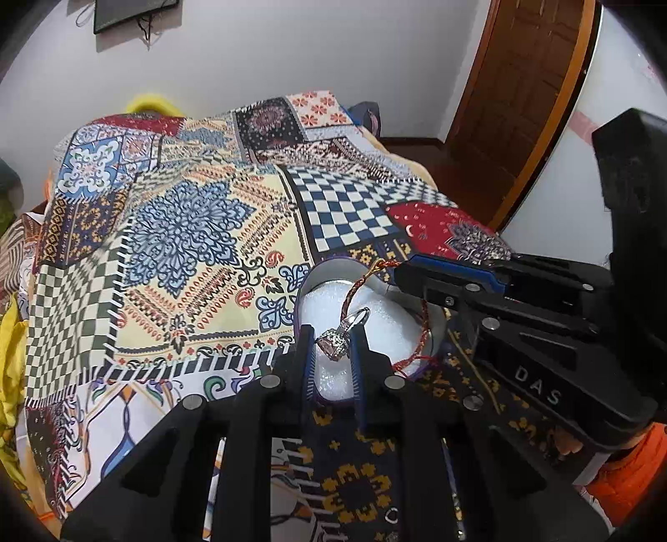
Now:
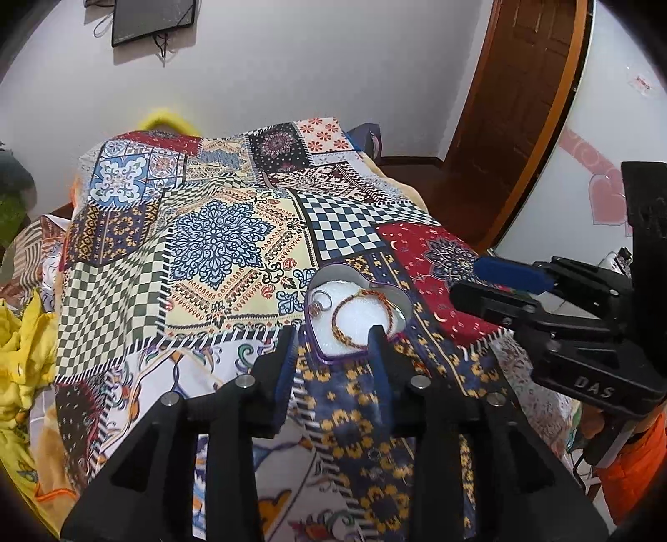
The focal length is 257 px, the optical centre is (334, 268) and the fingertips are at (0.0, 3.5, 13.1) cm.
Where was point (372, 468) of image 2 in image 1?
[391, 533]
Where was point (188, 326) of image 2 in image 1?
[142, 349]
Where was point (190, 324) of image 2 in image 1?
[145, 346]
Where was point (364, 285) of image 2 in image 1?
[376, 287]
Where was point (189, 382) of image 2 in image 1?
[142, 432]
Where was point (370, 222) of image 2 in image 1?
[378, 201]
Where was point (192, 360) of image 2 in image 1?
[146, 399]
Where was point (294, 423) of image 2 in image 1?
[286, 486]
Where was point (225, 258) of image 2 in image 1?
[190, 254]
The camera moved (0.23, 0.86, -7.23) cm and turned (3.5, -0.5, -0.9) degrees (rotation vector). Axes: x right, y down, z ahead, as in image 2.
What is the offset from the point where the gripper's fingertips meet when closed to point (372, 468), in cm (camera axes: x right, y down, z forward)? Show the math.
Same point in image 1: (391, 533)
Lens distortion: too large to triangulate
Estimated depth ≈ 14.9 cm
Right of the camera ≈ 2.9 cm
Down from the camera ≈ 15.1 cm
From the fingertips = (right, down, depth) - fingertips = (2.9, 15.1, 14.9) - (0.0, 3.5, 13.1) = (2.9, 11.6, 1.8) cm
Between the fingers? no
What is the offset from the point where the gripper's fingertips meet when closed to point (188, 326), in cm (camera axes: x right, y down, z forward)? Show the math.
Same point in image 1: (142, 349)
Lens distortion: too large to triangulate
Estimated depth ≈ 20.3 cm
Right of the camera ≈ -13.4 cm
Down from the camera ≈ 5.3 cm
From the fingertips = (right, down, depth) - fingertips = (-13.4, 5.3, 20.3) - (0.0, 3.5, 13.1) = (-13.4, 1.8, 7.2) cm
Between the fingers? no
